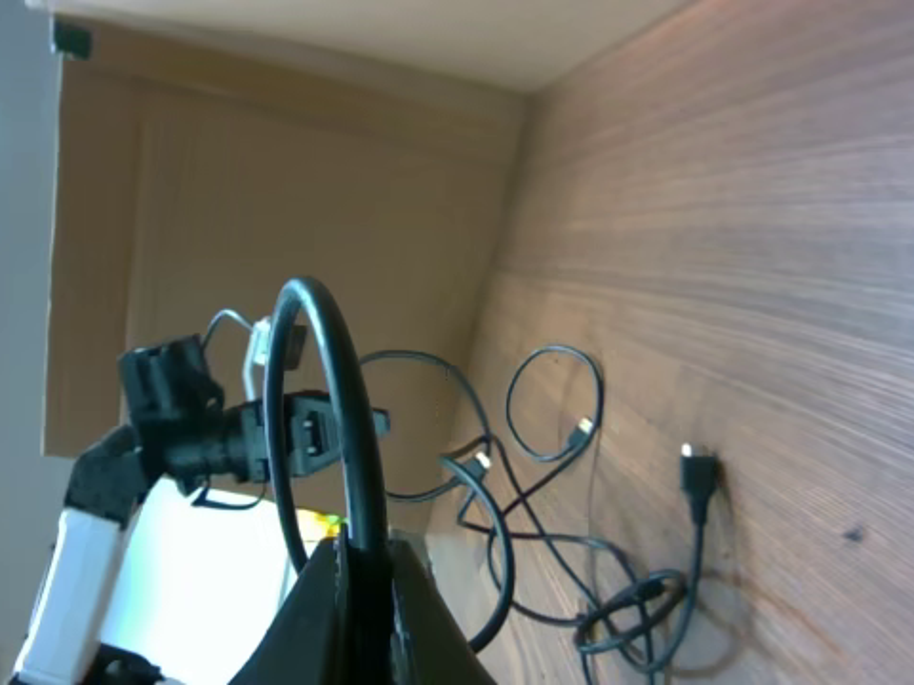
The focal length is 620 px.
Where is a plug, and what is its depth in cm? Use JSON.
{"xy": [699, 465], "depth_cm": 38.9}
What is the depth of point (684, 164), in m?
0.490
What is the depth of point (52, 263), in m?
1.034
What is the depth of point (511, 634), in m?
0.659
